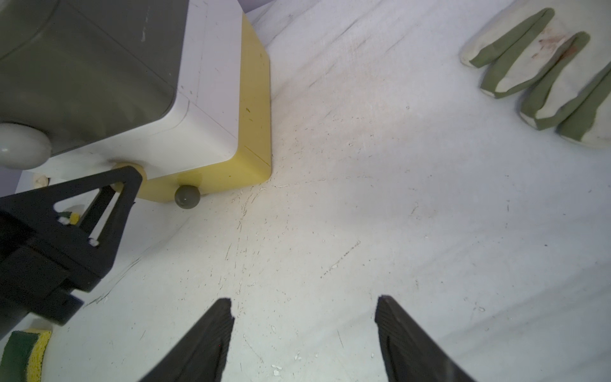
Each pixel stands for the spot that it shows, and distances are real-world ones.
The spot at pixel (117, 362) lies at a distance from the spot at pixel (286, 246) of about 27.5 centimetres.
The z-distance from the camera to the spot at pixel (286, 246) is 24.8 centimetres.
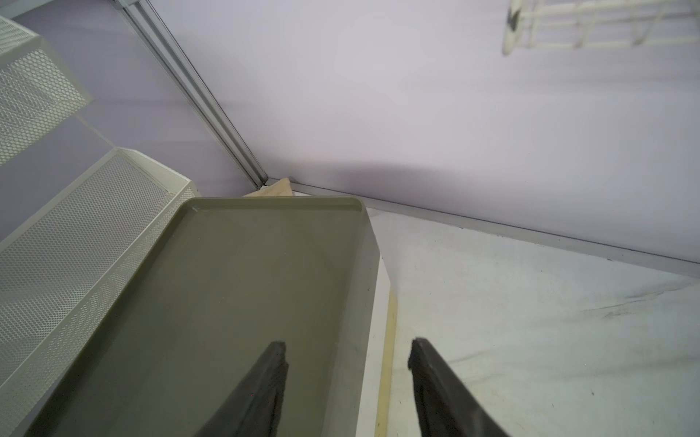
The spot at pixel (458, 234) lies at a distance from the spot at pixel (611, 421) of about 23.0 centimetres.
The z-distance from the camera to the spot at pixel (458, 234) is 38.6 centimetres.
